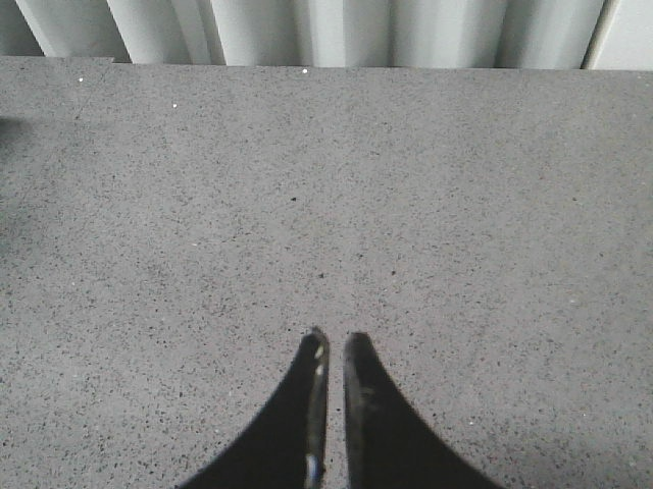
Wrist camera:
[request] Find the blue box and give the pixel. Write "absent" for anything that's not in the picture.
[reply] absent
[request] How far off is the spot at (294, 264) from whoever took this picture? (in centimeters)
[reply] 42.8cm
